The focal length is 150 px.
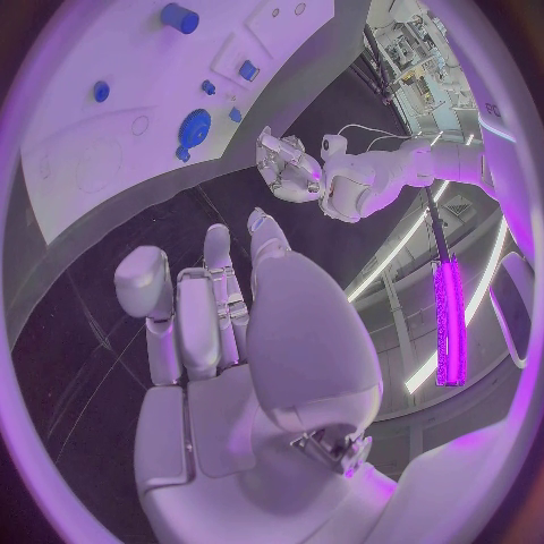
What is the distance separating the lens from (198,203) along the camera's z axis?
898 mm

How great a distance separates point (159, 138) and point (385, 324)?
10.527 feet

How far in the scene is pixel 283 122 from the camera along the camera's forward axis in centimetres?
50.8

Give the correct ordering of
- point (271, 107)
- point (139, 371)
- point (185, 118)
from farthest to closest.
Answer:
point (139, 371)
point (271, 107)
point (185, 118)

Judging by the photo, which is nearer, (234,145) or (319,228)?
(234,145)

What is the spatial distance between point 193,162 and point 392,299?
2916 mm

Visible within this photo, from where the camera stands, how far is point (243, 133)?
0.36m

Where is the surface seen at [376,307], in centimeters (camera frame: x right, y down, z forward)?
(205.9, 53.9, 239.4)

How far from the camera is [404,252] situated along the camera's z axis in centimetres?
229.8

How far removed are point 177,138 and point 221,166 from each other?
25.1cm

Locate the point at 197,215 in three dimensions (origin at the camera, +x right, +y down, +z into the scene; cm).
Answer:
(-43.3, -28.2, 88.3)

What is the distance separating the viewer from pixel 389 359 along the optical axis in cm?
207.8

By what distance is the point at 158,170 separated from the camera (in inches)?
8.15

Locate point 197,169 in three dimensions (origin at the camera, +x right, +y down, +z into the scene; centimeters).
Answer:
(-17.0, -20.3, 32.5)

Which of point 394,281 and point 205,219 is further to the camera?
point 394,281

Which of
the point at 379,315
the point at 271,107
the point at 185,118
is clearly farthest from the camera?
the point at 379,315

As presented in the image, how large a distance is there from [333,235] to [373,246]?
1.388 feet

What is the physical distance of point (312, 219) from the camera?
107.5 cm

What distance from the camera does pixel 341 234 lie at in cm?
111.1

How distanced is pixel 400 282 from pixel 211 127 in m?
3.47

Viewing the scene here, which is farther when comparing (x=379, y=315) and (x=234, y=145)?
(x=379, y=315)

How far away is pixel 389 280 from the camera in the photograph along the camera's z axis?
2.18m

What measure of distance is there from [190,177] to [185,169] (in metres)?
0.05
